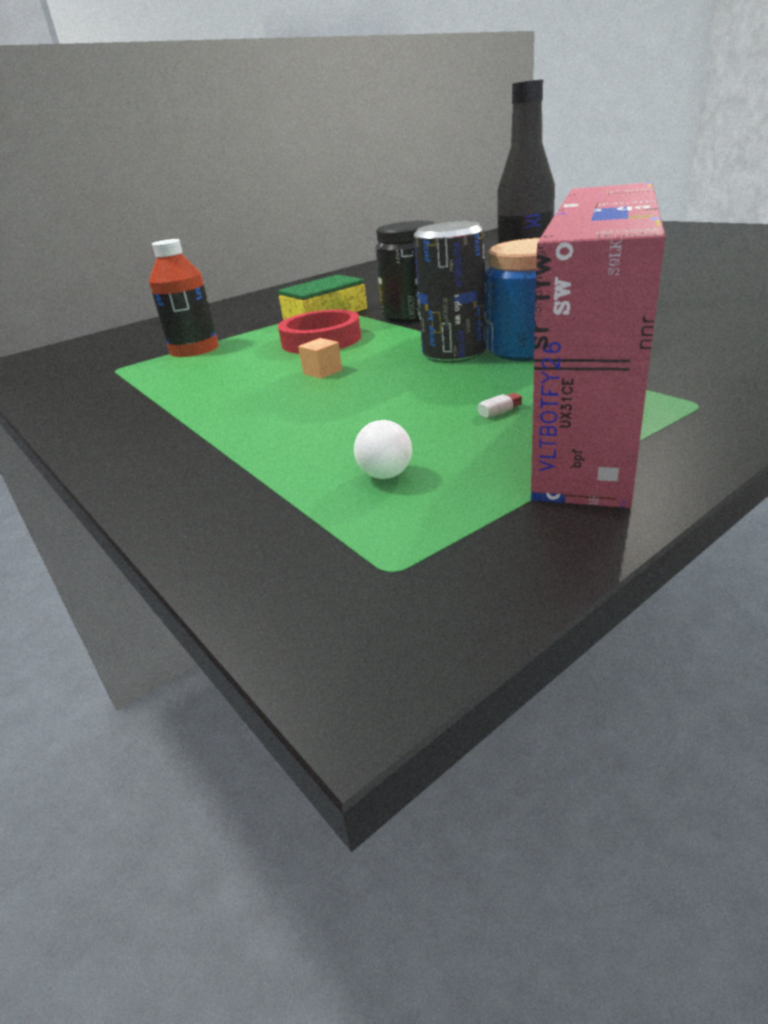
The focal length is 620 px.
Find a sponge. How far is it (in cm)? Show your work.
Pixel: (324, 296)
Opposite edges: (280, 300), (364, 292)
Size in pixels = sqrt((364 - 280)**2 + (300 - 292)**2) = 84 px
True size ~ 11.2 cm
Depth = focal length * true size / size in pixels = 620 * 11.2 / 84 = 82.7 cm
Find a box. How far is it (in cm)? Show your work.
Pixel: (594, 343)
Opposite edges: (535, 337), (651, 346)
Size in pixels = sqrt((651 - 535)**2 + (346 - 337)**2) = 116 px
True size ~ 5.8 cm
Depth = focal length * true size / size in pixels = 620 * 5.8 / 116 = 31.0 cm
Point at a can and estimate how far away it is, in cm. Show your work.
Pixel: (451, 290)
Opposite edges: (418, 293), (484, 290)
Size in pixels = sqrt((484 - 418)**2 + (293 - 290)**2) = 66 px
True size ~ 6.3 cm
Depth = focal length * true size / size in pixels = 620 * 6.3 / 66 = 59.2 cm
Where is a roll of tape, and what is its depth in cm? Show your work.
Pixel: (320, 320)
Opposite edges: (279, 335), (359, 326)
Size in pixels = sqrt((359 - 279)**2 + (335 - 326)**2) = 81 px
True size ~ 9.2 cm
Depth = focal length * true size / size in pixels = 620 * 9.2 / 81 = 70.4 cm
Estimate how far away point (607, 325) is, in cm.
32.0
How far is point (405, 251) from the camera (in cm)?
72.0
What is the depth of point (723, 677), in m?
1.100
